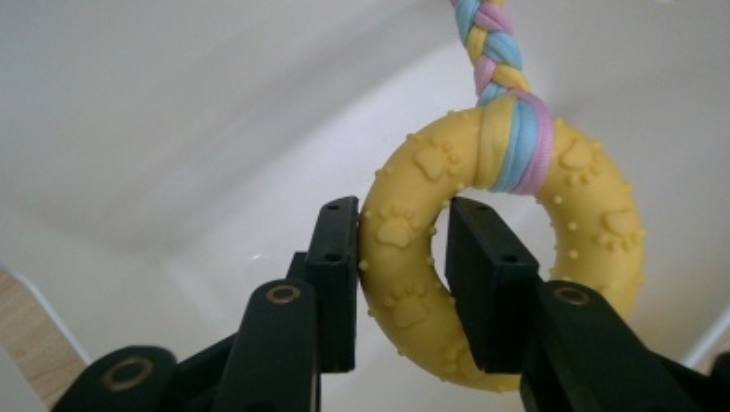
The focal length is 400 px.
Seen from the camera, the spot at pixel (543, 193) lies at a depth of 0.09m.
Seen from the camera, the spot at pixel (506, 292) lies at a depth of 0.07m.
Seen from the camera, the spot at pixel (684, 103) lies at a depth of 0.18m.
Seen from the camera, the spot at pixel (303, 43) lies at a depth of 0.22m.
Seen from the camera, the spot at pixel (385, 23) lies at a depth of 0.24m.
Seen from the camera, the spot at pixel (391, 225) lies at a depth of 0.09m.
